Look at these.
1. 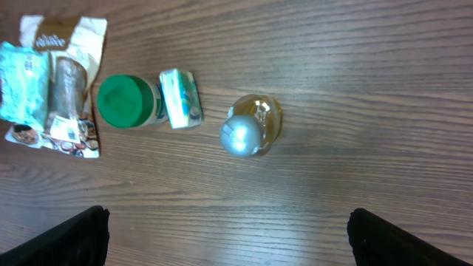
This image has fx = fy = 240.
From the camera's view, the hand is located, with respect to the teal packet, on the right.
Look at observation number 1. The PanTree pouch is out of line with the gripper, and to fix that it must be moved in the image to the right.
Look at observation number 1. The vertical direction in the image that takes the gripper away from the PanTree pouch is down.
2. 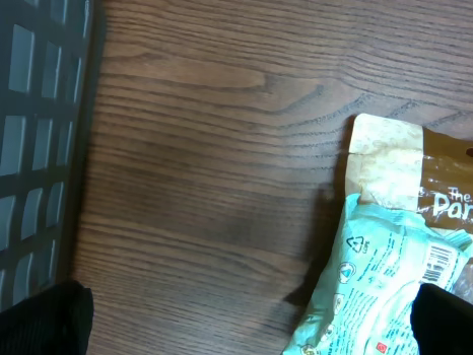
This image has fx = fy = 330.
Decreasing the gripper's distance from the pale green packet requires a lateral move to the right.
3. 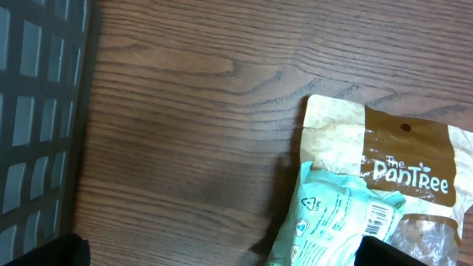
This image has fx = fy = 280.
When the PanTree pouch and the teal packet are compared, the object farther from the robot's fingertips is the PanTree pouch.
